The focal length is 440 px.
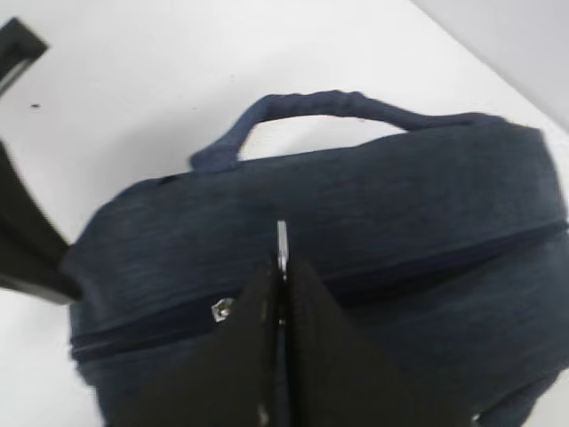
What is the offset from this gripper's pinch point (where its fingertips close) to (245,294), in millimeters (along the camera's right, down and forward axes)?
(-8, -4, -25)

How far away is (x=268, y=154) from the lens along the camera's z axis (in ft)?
1.282

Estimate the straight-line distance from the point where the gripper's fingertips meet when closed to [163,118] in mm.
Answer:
297

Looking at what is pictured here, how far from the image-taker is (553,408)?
0.322 m

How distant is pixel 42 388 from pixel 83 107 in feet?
0.724

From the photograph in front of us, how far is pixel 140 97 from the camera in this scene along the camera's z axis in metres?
0.388

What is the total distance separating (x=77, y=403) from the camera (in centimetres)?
28.3

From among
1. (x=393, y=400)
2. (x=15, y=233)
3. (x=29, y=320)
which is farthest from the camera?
(x=29, y=320)

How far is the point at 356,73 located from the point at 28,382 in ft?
1.214

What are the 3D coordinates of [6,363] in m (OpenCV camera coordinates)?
(-0.183, 0.108, 0.286)

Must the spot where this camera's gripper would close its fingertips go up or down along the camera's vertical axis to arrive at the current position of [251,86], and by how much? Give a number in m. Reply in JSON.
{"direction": "up", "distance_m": 0.129}

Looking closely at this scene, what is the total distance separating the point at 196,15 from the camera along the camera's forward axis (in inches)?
17.37

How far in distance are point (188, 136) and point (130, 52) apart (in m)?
0.106

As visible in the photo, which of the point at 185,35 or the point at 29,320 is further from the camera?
the point at 185,35

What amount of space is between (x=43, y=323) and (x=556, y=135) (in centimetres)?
47.7

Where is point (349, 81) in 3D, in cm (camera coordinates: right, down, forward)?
(6.2, -11.4, 42.9)

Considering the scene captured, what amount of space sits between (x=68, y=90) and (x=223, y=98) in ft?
0.433

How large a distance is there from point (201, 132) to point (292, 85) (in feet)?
0.331

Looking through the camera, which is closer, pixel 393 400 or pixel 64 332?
pixel 393 400

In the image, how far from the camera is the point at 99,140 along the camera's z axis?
36.4 centimetres

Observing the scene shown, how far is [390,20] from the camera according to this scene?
47.3cm

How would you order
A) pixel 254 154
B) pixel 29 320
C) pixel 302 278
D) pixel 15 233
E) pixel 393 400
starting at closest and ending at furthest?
pixel 393 400 → pixel 302 278 → pixel 15 233 → pixel 29 320 → pixel 254 154

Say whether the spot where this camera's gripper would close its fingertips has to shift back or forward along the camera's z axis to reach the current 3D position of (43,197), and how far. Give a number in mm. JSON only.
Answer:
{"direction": "forward", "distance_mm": 216}

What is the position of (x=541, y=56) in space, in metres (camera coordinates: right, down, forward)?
(0.257, -0.142, 0.444)

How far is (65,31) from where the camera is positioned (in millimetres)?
410

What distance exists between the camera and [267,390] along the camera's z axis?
64mm

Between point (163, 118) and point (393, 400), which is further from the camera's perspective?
point (163, 118)
